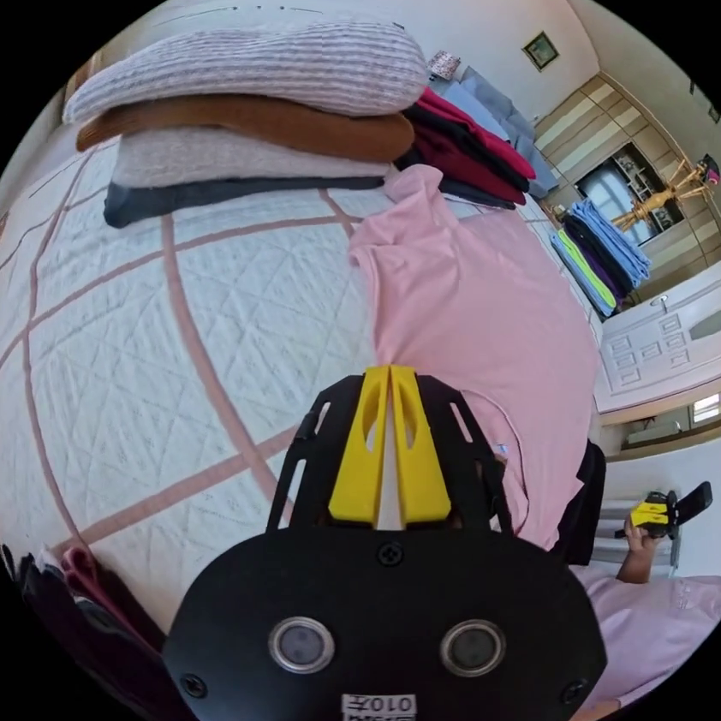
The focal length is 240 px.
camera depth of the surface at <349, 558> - 4.4 cm
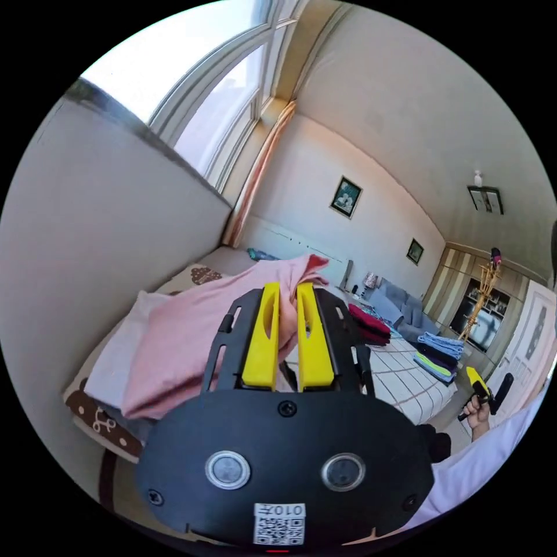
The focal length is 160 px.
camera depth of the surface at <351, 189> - 287.2 cm
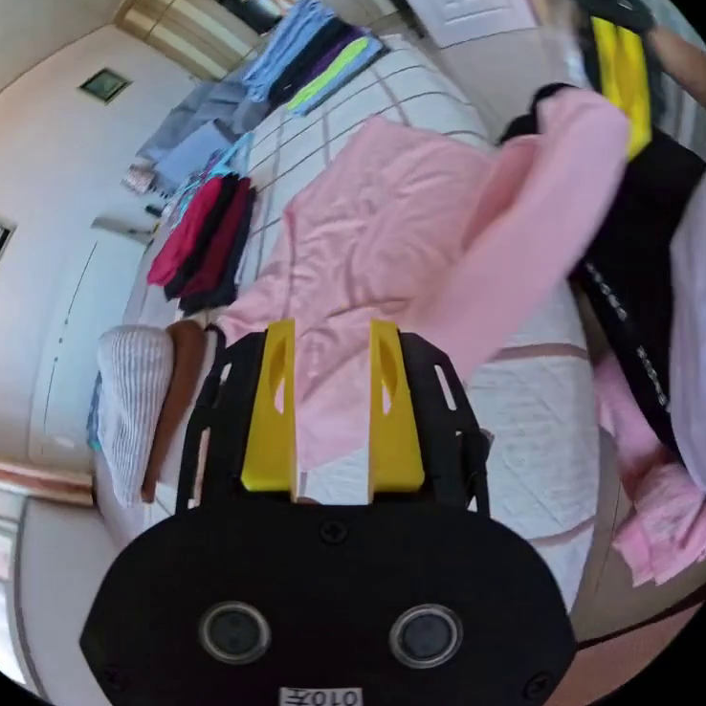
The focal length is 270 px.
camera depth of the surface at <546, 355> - 31.2 cm
